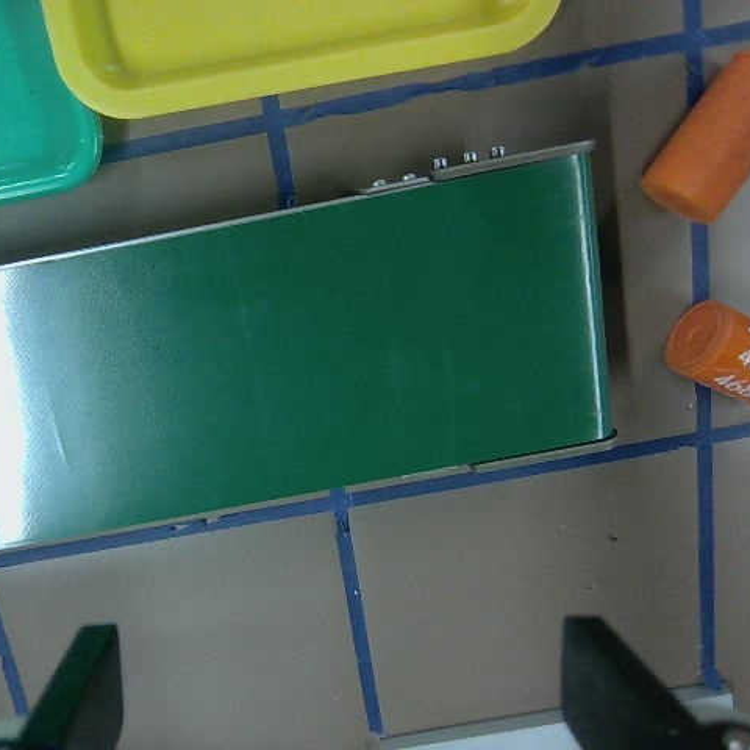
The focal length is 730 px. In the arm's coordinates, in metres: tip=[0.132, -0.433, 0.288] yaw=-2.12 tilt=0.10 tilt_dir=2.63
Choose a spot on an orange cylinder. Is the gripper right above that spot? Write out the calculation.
Orange cylinder: pixel (719, 347)
Spot straight below the gripper: (304, 396)
Error right in the image ≈ 0.239 m
Error up in the image ≈ 0.013 m
Image right, in the arm's axes = (cos(yaw), sin(yaw)) = (cos(-2.12), sin(-2.12)) = (-0.522, -0.853)
Image up, in the arm's axes = (-sin(yaw), cos(yaw)) = (0.853, -0.522)
Move = error right × image right + error up × image up = 0.239 × (-0.522, -0.853) + 0.013 × (0.853, -0.522) = (-0.114, -0.211) m
Target = tip + move = (0.132, -0.433) + (-0.114, -0.211) = (0.018, -0.644) m
Length of the move = √((-0.114)² + (-0.211)²) = 0.240 m
Lined up (within 0.02 m)? 0.240 ≥ 0.02, so no
